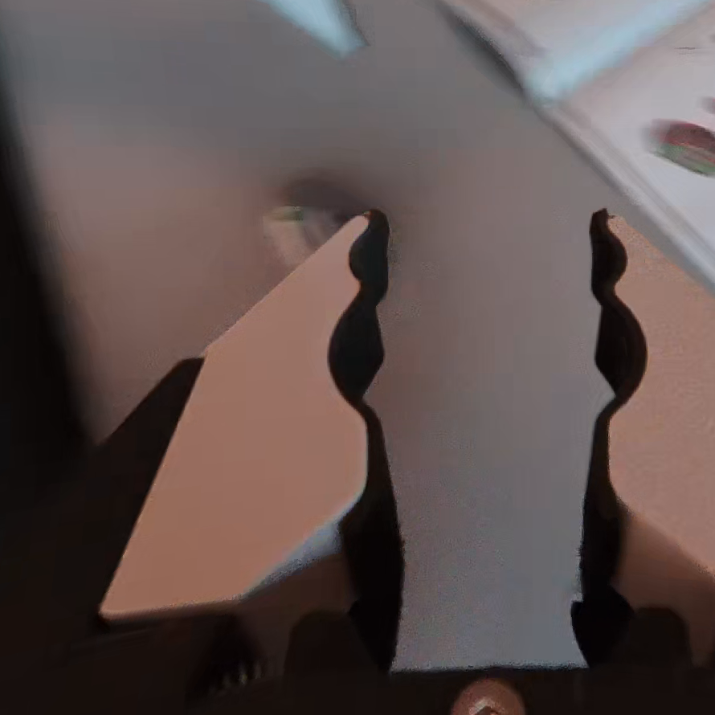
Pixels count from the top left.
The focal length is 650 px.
(1) Between pixel [604, 509] and pixel [444, 523], which is at greater depth?
Solution: Pixel [444, 523]
(2) Distance of pixel [82, 279] from the lens?
Solution: 0.264m
(3) Of the two, pixel [458, 173] and pixel [179, 706], which is closest to the camera?
Solution: Pixel [179, 706]
(4) camera to pixel [652, 332] distance pls
Solution: 0.089m
(5) Could you estimate how far pixel [230, 300] is from the camera?
Solution: 0.245m
